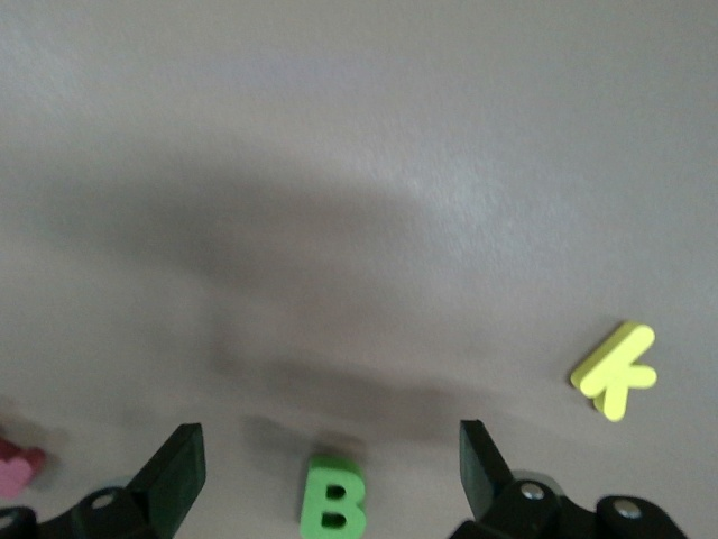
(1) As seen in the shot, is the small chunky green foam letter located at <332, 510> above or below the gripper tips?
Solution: below
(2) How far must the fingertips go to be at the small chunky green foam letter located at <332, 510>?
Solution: about 3.0cm
